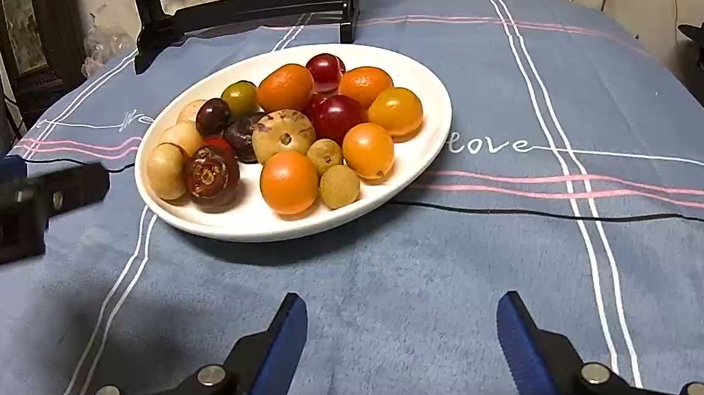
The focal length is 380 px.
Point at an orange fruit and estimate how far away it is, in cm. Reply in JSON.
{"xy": [369, 153], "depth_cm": 24.1}
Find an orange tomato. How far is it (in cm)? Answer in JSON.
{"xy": [363, 83], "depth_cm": 28.6}
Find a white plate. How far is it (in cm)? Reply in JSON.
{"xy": [403, 69], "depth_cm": 33.2}
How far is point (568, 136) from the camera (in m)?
0.29
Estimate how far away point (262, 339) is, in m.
0.09
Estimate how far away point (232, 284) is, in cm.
20.6
